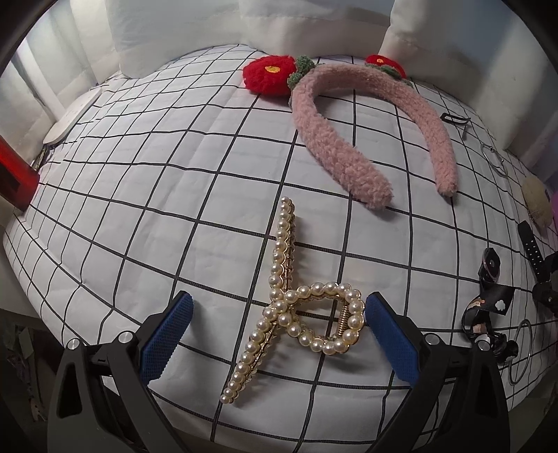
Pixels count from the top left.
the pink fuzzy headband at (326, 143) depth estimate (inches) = 4.8
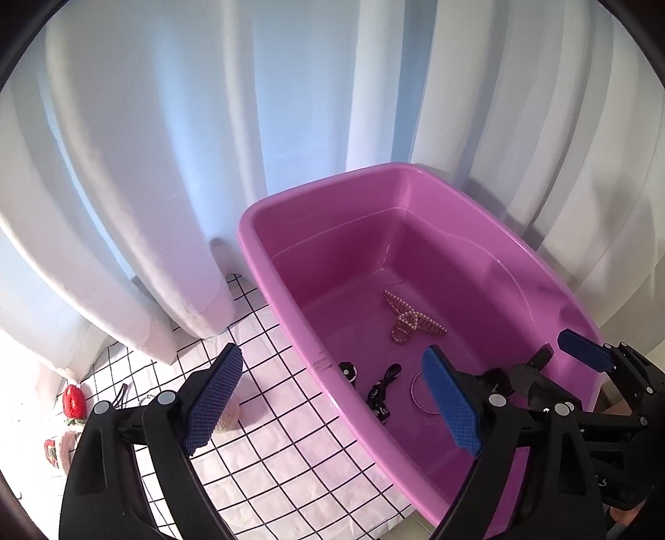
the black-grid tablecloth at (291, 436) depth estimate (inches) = 10.3
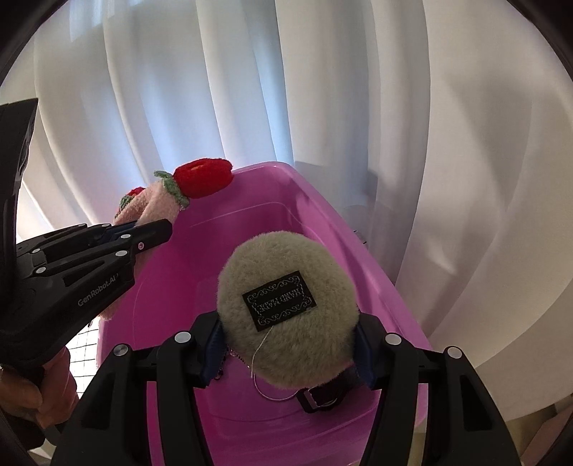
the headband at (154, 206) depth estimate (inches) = 6.2
